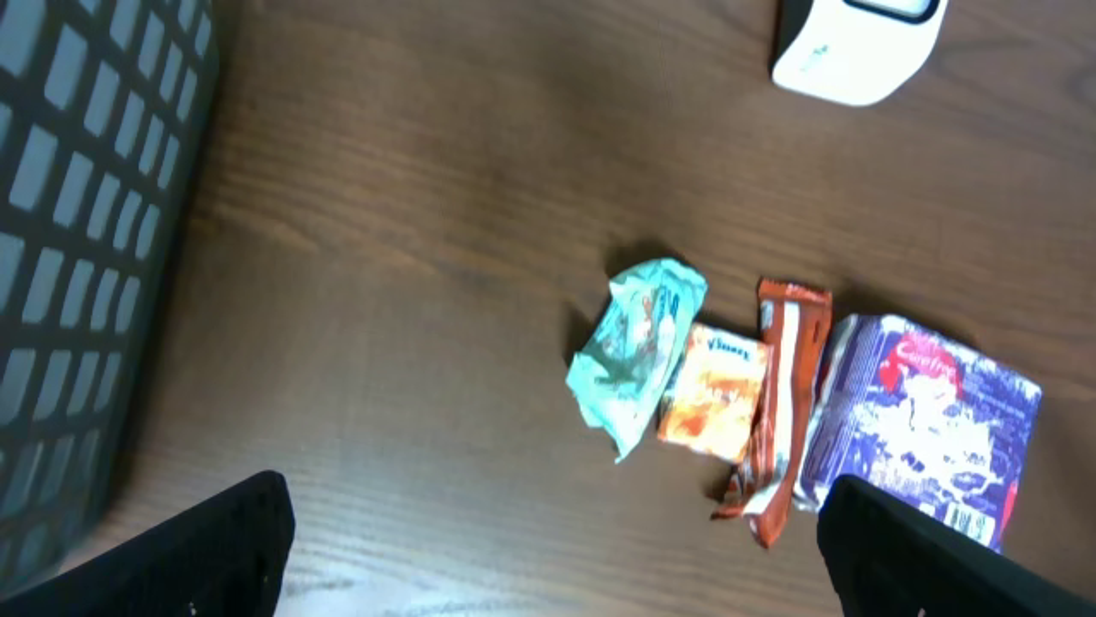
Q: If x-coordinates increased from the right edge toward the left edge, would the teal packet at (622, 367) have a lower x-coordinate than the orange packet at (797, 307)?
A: No.
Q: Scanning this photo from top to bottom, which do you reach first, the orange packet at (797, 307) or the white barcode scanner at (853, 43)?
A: The white barcode scanner.
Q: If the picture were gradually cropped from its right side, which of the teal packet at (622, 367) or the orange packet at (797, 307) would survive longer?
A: The teal packet.
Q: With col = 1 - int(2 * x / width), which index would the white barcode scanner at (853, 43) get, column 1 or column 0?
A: Column 0.
